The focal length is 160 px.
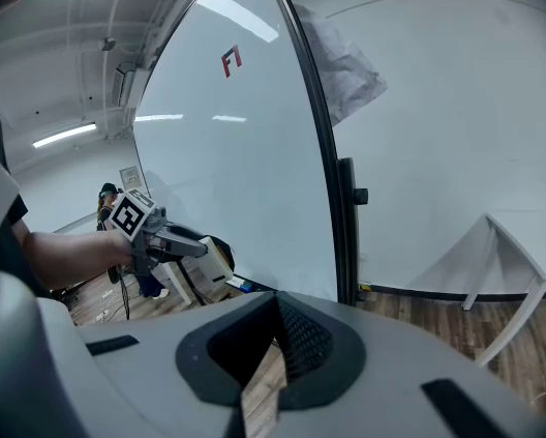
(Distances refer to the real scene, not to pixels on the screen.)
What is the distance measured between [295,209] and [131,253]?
322mm

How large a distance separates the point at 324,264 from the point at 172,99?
2.150 feet

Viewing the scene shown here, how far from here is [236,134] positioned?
0.295 meters

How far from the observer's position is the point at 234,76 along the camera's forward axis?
0.239 meters

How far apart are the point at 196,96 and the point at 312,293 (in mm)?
571

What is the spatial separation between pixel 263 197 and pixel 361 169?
899 mm

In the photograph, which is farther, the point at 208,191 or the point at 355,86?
the point at 208,191

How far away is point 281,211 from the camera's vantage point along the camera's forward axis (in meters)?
0.306

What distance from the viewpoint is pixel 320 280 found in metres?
0.315

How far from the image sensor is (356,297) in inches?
10.61

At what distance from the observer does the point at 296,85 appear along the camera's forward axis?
0.631 ft

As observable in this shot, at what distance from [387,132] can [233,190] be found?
3.040 feet

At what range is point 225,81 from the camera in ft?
0.833

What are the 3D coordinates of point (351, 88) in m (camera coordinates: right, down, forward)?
(0.116, -0.194, 0.177)

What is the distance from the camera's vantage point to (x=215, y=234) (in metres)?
0.513

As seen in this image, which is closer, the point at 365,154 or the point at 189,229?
the point at 189,229

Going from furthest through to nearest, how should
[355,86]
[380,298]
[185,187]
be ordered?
1. [380,298]
2. [185,187]
3. [355,86]

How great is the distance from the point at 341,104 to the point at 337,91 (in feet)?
0.067

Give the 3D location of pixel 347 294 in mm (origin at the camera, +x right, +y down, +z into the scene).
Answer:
(147, 148, 272)

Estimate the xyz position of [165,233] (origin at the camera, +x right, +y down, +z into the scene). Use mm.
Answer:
(-202, 28, 261)

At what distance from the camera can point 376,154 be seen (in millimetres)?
832

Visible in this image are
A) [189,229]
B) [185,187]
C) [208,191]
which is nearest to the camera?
[189,229]

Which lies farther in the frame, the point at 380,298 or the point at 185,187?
the point at 380,298
